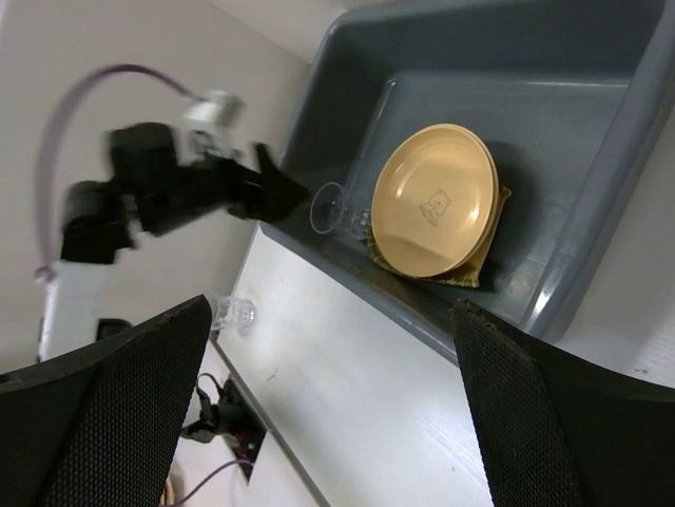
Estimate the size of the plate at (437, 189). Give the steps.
Physical span ≈ 19.7 cm
Opposite edges: (435, 126), (435, 275)
Span in pixels = 275 - 126 = 149 px
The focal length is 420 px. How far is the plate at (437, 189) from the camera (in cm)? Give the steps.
Depth = focal length × physical span / span in pixels = 420 × 19.7 / 149 = 55.5 cm
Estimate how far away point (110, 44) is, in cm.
76.8
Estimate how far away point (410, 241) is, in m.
0.58
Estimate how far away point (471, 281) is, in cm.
51.2
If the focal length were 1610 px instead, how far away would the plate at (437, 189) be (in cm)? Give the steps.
Depth = focal length × physical span / span in pixels = 1610 × 19.7 / 149 = 212.9 cm
